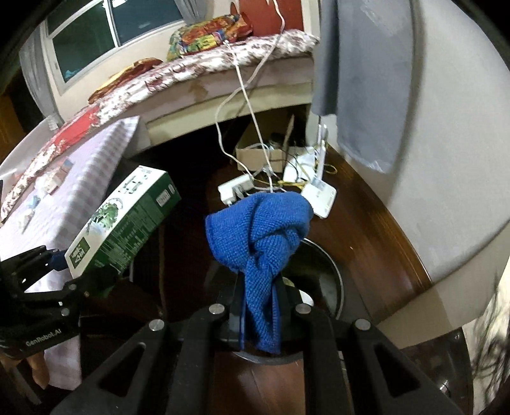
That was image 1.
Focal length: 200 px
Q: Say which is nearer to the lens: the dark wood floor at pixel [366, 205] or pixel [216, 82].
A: I'd say pixel [216, 82].
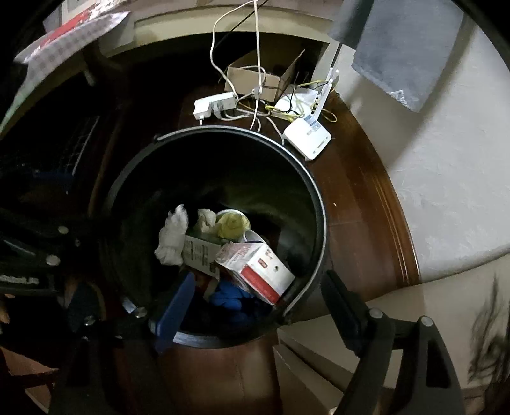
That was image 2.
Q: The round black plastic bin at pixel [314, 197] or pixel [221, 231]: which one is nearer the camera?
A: Looks like the round black plastic bin at pixel [314, 197].
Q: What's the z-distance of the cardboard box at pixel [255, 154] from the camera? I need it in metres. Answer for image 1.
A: Roughly 0.757 meters.
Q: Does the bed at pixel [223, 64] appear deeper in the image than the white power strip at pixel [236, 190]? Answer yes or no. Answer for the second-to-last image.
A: No.
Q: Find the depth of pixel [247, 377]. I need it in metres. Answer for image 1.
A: Maybe 0.394 meters.
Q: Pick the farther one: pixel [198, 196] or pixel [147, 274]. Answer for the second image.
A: Looks like pixel [198, 196].
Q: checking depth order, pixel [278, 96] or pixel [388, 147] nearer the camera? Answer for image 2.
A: It's pixel [388, 147].
